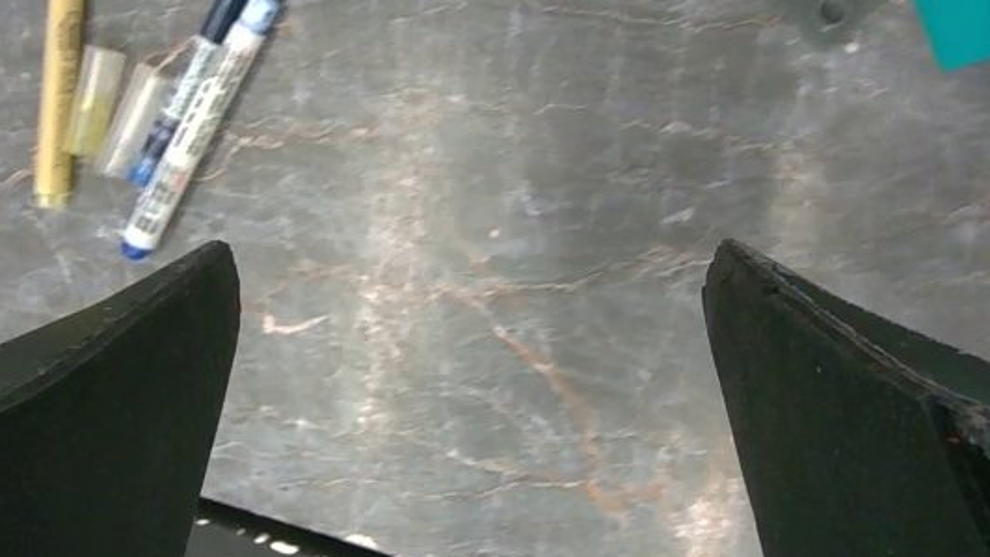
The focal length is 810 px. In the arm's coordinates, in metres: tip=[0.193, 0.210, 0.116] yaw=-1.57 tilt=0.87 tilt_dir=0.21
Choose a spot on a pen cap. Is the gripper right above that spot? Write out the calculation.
Pen cap: at (103, 62)
Where the gripper would land: (557, 206)
Offset right in the image ≈ -0.158 m
Offset up in the image ≈ 0.047 m
Image right, in the arm's axes = (cos(yaw), sin(yaw)) = (cos(-1.57), sin(-1.57)) = (0.001, -1.000)
Image up, in the arm's axes = (-sin(yaw), cos(yaw)) = (1.000, 0.001)
Move = offset right × image right + offset up × image up = -0.158 × (0.001, -1.000) + 0.047 × (1.000, 0.001) = (0.047, 0.158) m
Target = tip + move = (0.193, 0.210) + (0.047, 0.158) = (0.240, 0.368) m
Length of the move = √(0.047² + 0.158²) = 0.165 m
Lined up (within 0.02 m)? 0.165 ≥ 0.02, so no
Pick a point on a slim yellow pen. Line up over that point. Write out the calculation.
Slim yellow pen: at (64, 6)
Where the gripper would land: (557, 206)
Offset right in the image ≈ -0.173 m
Offset up in the image ≈ 0.067 m
Image right, in the arm's axes = (cos(yaw), sin(yaw)) = (cos(-1.57), sin(-1.57)) = (0.001, -1.000)
Image up, in the arm's axes = (-sin(yaw), cos(yaw)) = (1.000, 0.001)
Move = offset right × image right + offset up × image up = -0.173 × (0.001, -1.000) + 0.067 × (1.000, 0.001) = (0.067, 0.173) m
Target = tip + move = (0.193, 0.210) + (0.067, 0.173) = (0.260, 0.383) m
Length of the move = √(0.067² + 0.173²) = 0.186 m
Lined up already (within 0.02 m)? 0.186 ≥ 0.02, so no
